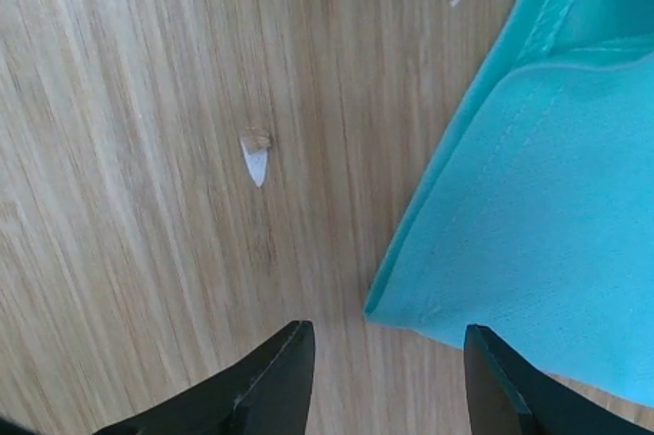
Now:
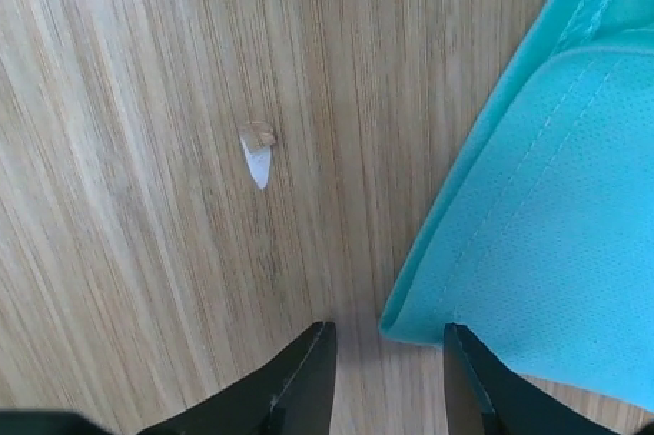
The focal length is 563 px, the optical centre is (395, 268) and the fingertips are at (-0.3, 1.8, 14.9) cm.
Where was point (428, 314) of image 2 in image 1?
[406, 301]
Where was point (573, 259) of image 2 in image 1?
[537, 252]
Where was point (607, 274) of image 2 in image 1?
[570, 266]
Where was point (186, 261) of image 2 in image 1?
[192, 250]
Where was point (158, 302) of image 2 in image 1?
[166, 287]
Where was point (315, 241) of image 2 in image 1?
[306, 232]
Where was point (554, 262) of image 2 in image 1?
[520, 255]
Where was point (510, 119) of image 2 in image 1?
[476, 126]
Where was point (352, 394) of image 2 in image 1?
[340, 374]
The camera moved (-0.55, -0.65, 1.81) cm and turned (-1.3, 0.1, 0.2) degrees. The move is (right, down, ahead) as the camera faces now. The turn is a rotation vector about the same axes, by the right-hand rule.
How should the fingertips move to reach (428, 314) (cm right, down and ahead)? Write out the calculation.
Match in image 1: (406, 301)
Lens distortion: small
Without the rotation = (406, 301) rotated by (1.3, -0.1, -0.2) degrees = (405, 288)
Disparity in y = 288 - 314 = -26 px
Pixels from centre = 288 - 268 = 20 px
Depth = (focal length × move down - pixels from centre × move ahead) / disparity = (563 × (-0.65) - 20 × 1.81) / (-26) = (-365.95 - 36.2) / (-26) = -402.15 / (-26) = 15.5 cm
Right of the camera = (x - centre x) × depth / focal length = (428 - 395) × 15.5 / 563 = 0.9 cm
Down from the camera = (y - centre y) × depth / focal length = (314 - 268) × 15.5 / 563 = 1.3 cm
Offset = (right, down, depth) - fingertips = (0.9, 1.3, 15.5) - (-0.3, 1.8, 14.9) = (1.2, -0.5, 0.6) cm
Would closing now pinch that exact spot? maybe
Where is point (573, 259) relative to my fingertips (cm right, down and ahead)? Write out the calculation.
Match in image 1: (537, 252)
Lens distortion: small
Without the rotation = (537, 252) rotated by (1.3, -0.1, -0.2) degrees = (536, 239)
Disparity in x = 536 - 573 = -37 px
Pixels from centre = 536 - 395 = 141 px
Depth = (focal length × move right - pixels from centre × move ahead) / disparity = (563 × (-0.55) - 141 × 1.81) / (-37) = (-309.65 - 255.21) / (-37) = -564.86 / (-37) = 15.3 cm
Right of the camera = (x - centre x) × depth / focal length = (573 - 395) × 15.3 / 563 = 4.8 cm
Down from the camera = (y - centre y) × depth / focal length = (259 - 268) × 15.3 / 563 = -0.2 cm
Offset = (right, down, depth) - fingertips = (4.8, -0.2, 15.3) - (-0.3, 1.8, 14.9) = (5.1, -2.0, 0.4) cm
Would closing now pinch that exact spot? no
